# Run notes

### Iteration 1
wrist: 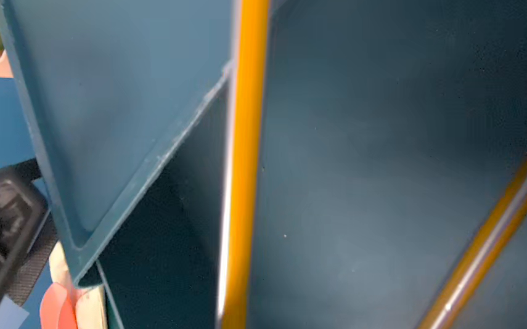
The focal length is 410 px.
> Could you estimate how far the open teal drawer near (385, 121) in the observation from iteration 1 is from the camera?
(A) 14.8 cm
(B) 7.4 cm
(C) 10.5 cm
A
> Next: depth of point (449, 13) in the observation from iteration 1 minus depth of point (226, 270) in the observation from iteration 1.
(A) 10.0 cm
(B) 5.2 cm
B

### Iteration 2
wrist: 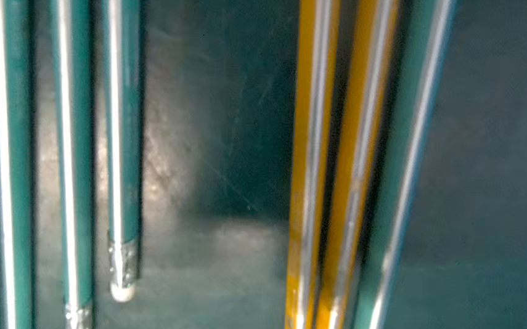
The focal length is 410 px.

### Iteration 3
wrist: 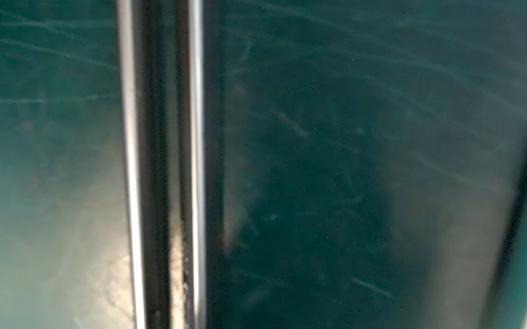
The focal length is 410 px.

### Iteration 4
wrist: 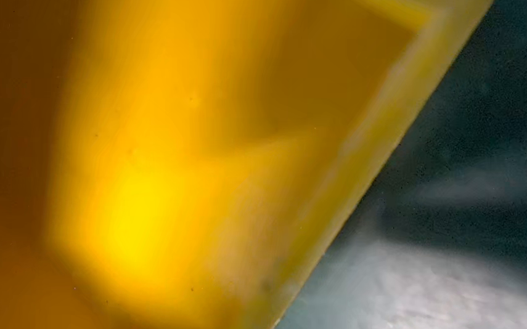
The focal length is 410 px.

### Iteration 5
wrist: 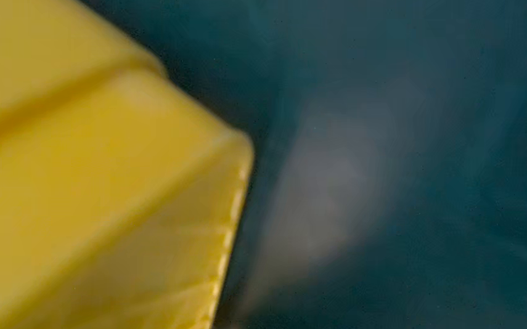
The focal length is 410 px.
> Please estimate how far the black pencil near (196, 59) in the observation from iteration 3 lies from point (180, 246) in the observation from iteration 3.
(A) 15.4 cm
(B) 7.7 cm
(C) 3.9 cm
C
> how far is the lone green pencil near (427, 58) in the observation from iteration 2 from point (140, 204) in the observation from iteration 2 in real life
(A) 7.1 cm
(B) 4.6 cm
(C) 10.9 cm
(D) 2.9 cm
A
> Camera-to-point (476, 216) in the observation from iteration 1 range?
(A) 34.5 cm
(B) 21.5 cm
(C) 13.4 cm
C
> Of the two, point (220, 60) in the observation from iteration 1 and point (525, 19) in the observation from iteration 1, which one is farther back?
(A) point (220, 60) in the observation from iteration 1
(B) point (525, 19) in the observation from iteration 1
B
